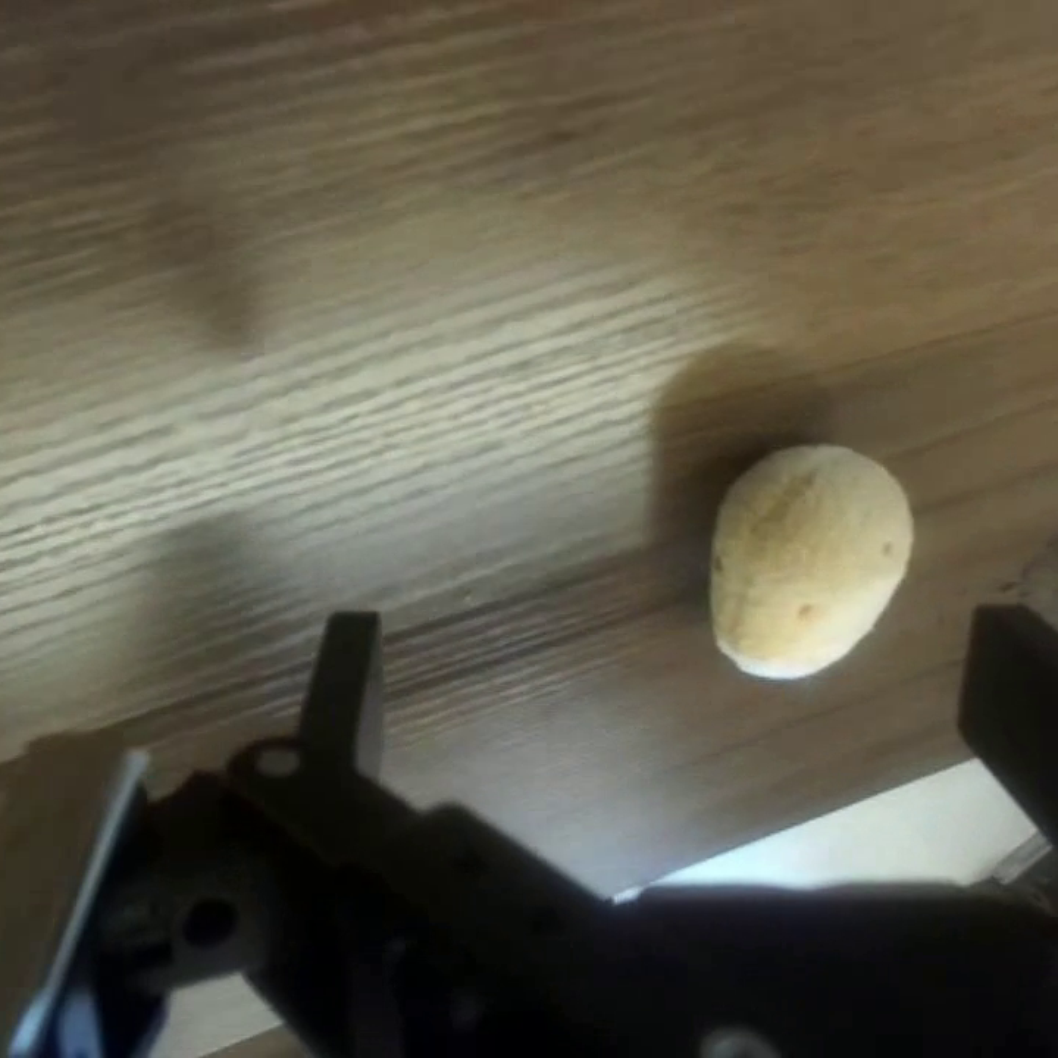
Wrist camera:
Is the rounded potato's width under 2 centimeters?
nope

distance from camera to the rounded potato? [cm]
around 20.7 centimeters

